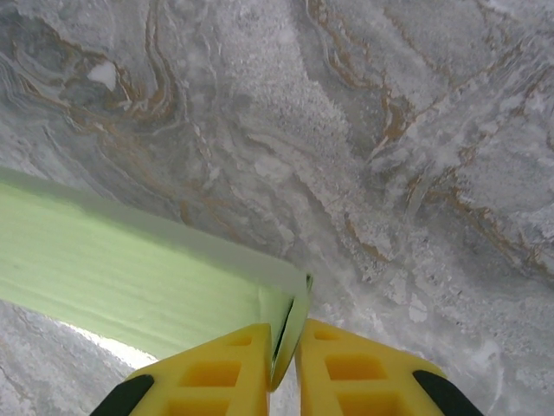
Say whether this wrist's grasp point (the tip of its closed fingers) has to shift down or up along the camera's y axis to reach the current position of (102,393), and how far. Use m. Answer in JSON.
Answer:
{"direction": "down", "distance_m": 0.078}

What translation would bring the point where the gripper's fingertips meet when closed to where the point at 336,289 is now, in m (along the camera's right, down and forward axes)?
(0.035, 0.015, 0.114)

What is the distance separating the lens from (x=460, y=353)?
20.0 centimetres

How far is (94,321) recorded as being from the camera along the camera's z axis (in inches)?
5.65

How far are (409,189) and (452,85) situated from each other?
0.077 m

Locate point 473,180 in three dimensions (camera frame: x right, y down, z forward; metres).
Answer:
(0.124, -0.018, 0.213)

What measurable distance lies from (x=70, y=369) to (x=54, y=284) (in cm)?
9.8

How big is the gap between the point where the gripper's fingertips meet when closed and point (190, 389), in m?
0.038

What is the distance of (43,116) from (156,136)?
80 millimetres

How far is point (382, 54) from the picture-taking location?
226 mm

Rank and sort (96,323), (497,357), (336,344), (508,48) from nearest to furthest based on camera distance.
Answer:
1. (336,344)
2. (96,323)
3. (497,357)
4. (508,48)

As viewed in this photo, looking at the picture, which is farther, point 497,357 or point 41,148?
point 41,148

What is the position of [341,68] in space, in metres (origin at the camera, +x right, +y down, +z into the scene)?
(0.042, -0.093, 0.226)

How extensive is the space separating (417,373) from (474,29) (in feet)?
0.814

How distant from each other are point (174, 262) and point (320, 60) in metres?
0.170

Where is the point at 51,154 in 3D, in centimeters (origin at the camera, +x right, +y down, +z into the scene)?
(-15.2, -3.6, 22.5)

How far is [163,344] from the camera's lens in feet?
0.456

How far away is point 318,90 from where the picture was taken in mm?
224

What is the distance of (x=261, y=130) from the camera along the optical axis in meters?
0.222

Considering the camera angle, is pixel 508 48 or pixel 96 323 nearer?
pixel 96 323

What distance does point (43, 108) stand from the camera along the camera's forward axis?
22.9cm

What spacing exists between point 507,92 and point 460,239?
103mm

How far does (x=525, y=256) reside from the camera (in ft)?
0.676

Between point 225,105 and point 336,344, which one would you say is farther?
point 225,105

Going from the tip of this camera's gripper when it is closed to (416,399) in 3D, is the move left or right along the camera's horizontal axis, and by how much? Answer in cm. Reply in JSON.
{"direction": "right", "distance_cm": 2.2}

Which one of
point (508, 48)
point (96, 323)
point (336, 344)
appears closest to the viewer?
point (336, 344)

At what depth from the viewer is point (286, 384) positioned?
202 millimetres
